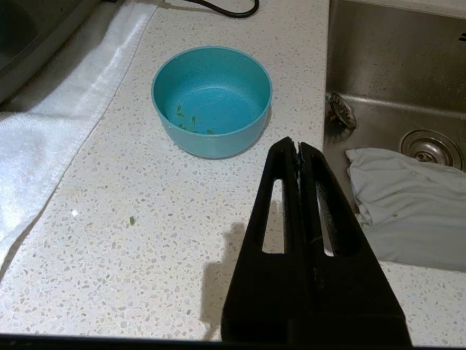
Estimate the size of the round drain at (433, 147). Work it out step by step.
Physical size ~ 11.5 cm
Endpoints: (401, 141), (461, 153)
Size in pixels = sqrt((461 - 401)**2 + (153 - 141)**2) = 61 px
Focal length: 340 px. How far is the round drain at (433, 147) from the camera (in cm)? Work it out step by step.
Distance from the camera = focal length * physical size / size in pixels = 340 * 11.5 / 61 = 64.1 cm
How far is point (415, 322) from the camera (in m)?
0.283
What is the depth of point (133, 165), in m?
0.328
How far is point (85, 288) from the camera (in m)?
0.266
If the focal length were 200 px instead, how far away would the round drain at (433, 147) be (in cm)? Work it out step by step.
Distance from the camera = focal length * physical size / size in pixels = 200 * 11.5 / 61 = 37.7 cm
